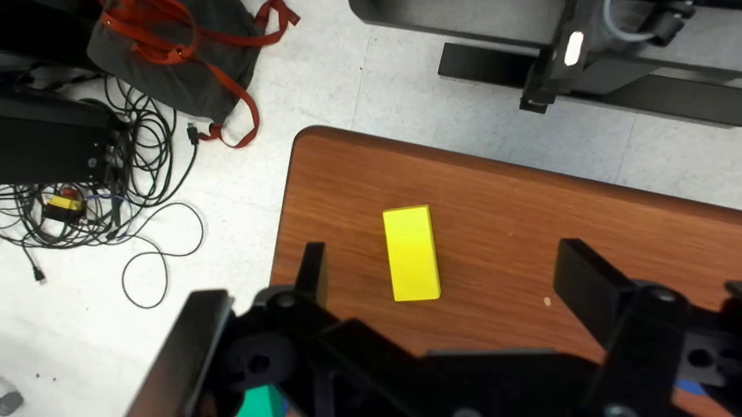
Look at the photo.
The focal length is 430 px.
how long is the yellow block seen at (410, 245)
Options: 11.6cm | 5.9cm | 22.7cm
5.9cm

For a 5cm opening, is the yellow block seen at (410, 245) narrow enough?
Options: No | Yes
Yes

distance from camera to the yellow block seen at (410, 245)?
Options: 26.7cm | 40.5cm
26.7cm

